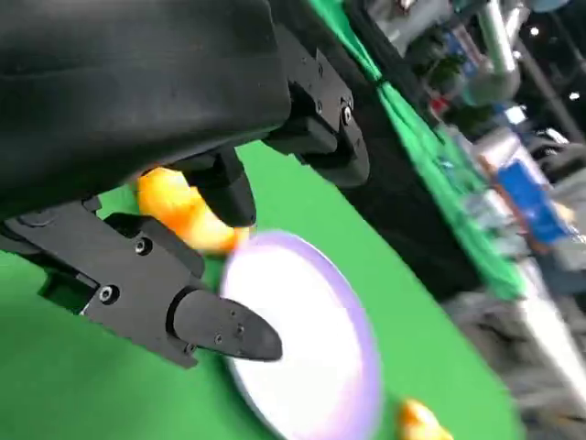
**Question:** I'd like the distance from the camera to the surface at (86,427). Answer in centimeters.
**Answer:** 18.0

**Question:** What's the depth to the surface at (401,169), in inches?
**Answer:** 35.6

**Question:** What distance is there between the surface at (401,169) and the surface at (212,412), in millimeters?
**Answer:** 783

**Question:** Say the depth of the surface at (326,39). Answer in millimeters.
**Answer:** 827

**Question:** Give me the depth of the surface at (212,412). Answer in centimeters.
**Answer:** 23.4

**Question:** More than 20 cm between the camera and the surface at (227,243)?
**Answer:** Yes.

